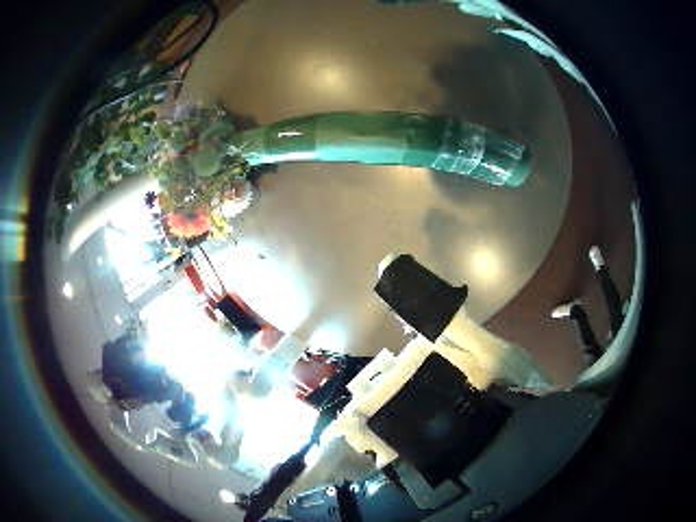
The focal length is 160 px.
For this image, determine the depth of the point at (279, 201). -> 8.1 inches.
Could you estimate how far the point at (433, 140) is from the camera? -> 2.9 inches.
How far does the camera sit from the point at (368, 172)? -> 5.4 inches.
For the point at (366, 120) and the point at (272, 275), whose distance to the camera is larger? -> The point at (272, 275).
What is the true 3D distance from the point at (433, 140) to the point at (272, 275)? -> 12.7 inches.
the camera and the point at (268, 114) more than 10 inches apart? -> No.
